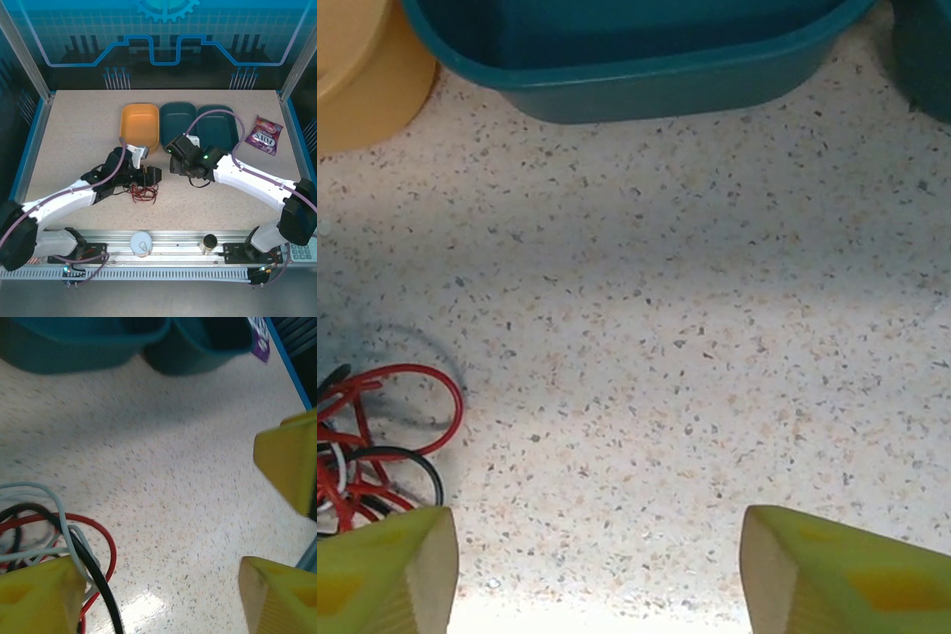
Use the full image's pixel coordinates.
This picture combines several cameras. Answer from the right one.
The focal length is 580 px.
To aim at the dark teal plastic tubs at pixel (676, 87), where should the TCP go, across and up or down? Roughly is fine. You'd go 3 cm right and 6 cm up.
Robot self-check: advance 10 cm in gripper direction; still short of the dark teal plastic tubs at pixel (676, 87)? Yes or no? Yes
